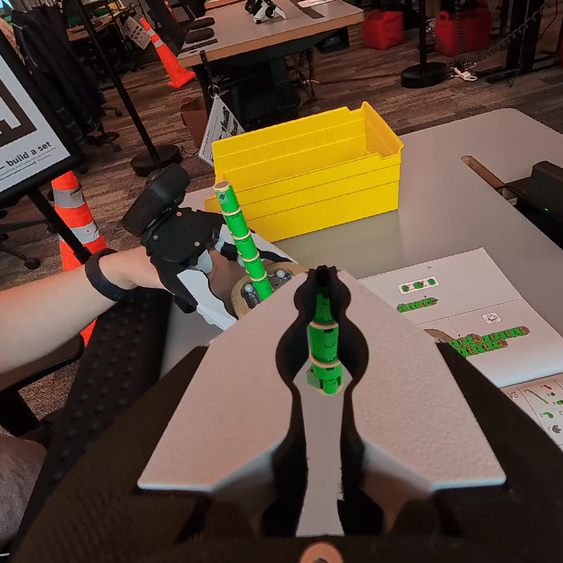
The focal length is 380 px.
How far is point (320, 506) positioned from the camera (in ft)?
0.954

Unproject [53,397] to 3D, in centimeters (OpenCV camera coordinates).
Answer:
(-83.0, 43.8, 150.0)

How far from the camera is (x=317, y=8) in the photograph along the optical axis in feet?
5.831

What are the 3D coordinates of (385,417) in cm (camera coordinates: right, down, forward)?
(2.1, 2.8, 7.2)

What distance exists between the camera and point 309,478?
12.20 inches

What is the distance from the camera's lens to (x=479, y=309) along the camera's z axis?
0.388 meters

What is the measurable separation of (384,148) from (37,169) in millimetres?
714

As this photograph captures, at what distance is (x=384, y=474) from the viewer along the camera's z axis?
0.064 meters

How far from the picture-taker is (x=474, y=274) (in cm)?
42.8

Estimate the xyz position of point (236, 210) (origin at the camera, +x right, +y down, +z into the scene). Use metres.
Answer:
(-0.035, -0.060, 0.338)

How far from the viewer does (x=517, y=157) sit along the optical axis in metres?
0.594

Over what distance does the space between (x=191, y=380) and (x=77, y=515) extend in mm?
31

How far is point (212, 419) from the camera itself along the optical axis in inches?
3.01

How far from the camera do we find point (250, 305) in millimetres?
431
